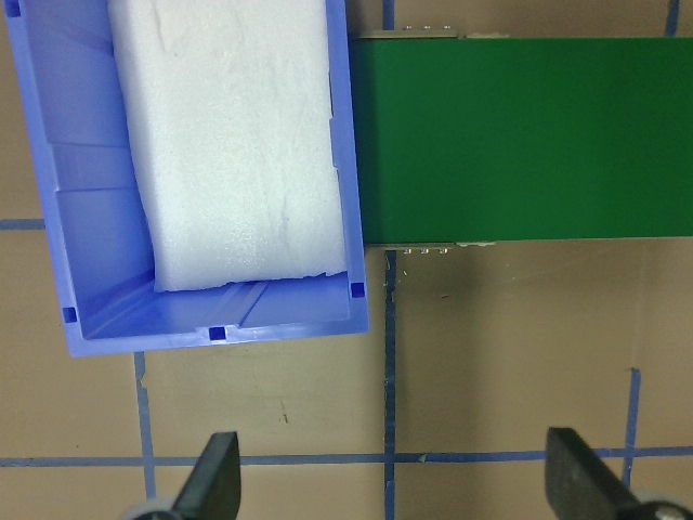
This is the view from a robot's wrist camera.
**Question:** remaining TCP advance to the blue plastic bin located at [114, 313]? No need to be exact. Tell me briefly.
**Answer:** 8 inches ahead.

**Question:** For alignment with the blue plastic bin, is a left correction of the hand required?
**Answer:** Yes

